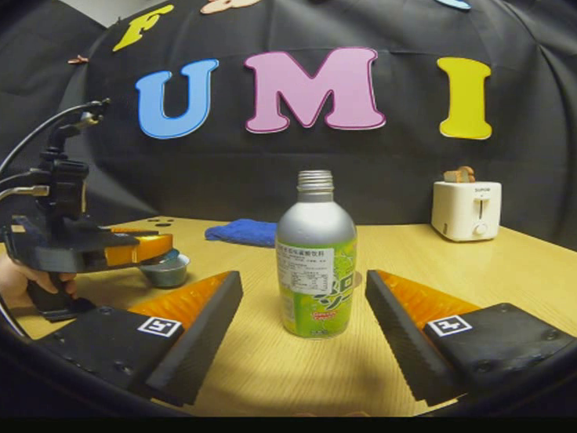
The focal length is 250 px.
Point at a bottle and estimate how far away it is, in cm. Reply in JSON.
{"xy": [314, 233], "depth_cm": 18.3}
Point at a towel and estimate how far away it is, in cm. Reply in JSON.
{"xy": [244, 231], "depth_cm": 61.3}
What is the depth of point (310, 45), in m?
0.638
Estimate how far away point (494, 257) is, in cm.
37.9
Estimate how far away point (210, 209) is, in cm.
77.1
